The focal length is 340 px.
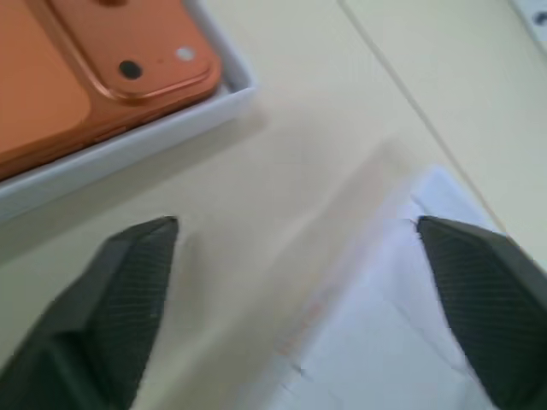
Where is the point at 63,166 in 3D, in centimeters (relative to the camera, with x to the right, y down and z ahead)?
(-5.7, -1.1, 9.3)

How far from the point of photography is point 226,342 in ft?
0.360

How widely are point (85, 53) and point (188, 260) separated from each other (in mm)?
73

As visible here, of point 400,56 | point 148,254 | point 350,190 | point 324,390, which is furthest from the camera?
point 400,56

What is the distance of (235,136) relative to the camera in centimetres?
13.5

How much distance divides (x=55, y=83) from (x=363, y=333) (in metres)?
0.130

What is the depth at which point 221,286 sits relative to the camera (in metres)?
0.116

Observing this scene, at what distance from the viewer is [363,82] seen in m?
0.185

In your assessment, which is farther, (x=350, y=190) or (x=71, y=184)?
(x=350, y=190)

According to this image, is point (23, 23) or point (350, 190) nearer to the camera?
point (23, 23)

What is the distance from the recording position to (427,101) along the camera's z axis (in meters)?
0.205

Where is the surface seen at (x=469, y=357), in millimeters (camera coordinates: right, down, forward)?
(45, 35, 75)

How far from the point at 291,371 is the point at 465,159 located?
6.46 inches

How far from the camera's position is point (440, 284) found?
0.088m

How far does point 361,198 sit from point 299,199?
0.032 metres

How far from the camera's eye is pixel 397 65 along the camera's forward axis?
204mm

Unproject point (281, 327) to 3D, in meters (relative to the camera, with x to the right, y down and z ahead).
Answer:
(0.004, 0.043, 0.118)

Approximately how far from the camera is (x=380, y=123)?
0.180 meters

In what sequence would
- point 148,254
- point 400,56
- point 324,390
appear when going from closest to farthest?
point 148,254 → point 324,390 → point 400,56

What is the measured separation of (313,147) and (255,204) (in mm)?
42

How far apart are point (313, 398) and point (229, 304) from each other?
1.62 inches

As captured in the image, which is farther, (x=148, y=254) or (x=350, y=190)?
(x=350, y=190)

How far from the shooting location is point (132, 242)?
7.2 centimetres
